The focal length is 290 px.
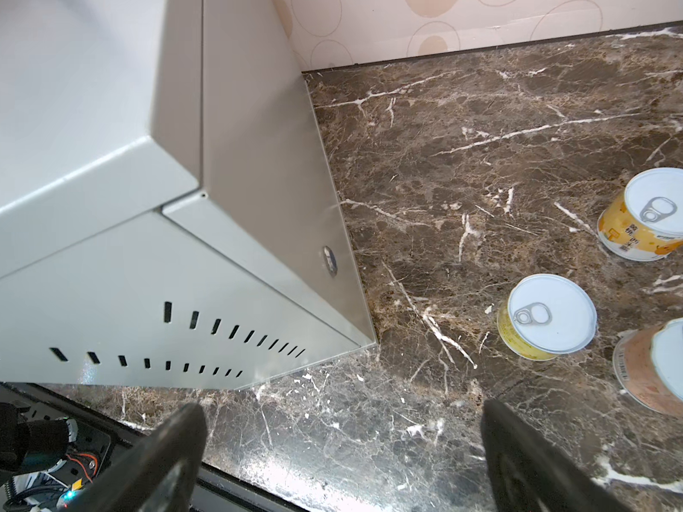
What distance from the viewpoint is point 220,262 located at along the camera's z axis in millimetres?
128

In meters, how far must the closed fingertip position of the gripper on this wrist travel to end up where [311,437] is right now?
0.314

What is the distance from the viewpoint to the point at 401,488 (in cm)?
31.6

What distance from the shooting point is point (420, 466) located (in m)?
0.318

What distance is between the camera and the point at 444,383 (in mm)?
342

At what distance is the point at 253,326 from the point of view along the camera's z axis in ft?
0.679

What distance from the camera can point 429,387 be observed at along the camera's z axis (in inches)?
13.56

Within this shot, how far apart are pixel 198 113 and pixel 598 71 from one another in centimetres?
60.3

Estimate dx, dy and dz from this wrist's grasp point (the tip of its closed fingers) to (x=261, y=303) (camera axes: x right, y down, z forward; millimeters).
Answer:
(-48, -23, 81)

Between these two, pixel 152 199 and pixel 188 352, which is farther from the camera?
pixel 188 352

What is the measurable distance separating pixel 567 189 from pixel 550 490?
43.5 cm

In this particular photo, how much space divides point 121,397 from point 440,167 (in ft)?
2.023

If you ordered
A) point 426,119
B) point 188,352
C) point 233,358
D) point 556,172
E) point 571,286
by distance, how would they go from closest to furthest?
point 188,352 → point 233,358 → point 571,286 → point 556,172 → point 426,119

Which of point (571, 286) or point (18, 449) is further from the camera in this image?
point (18, 449)

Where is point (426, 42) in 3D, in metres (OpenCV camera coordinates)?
(0.171, -0.404, 0.575)

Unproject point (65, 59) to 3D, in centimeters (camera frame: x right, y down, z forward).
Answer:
(-10.2, -6.8, 10.6)

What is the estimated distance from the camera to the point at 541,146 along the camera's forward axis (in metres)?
0.419

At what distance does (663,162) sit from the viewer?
364mm

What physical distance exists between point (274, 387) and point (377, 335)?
0.515 ft

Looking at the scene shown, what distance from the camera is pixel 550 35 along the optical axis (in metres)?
0.511

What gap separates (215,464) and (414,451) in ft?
0.852

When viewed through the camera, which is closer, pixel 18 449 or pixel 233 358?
pixel 233 358

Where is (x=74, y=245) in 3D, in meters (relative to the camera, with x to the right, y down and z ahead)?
(-0.091, -0.003, 0.098)

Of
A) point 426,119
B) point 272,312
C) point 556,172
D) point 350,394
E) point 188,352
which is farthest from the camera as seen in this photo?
point 426,119

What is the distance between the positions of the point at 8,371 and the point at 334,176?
433mm

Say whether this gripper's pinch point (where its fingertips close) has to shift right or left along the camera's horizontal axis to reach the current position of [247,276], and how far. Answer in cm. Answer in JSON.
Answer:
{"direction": "left", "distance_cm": 4.7}

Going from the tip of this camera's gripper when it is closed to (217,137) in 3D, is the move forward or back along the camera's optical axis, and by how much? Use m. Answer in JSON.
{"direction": "forward", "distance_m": 0.017}
